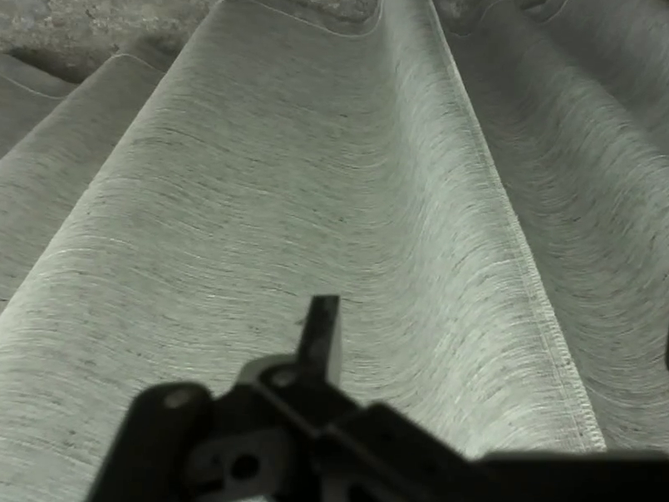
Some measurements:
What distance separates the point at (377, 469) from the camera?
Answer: 8.6 cm.
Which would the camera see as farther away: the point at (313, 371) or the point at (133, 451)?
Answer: The point at (313, 371).
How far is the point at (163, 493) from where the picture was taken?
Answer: 9.0 cm.
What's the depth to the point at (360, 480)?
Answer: 9.0 cm.
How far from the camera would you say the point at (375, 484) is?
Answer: 8.6 cm.
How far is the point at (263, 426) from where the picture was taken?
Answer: 11.3 cm.
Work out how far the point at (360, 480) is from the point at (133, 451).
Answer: 3.6 cm.
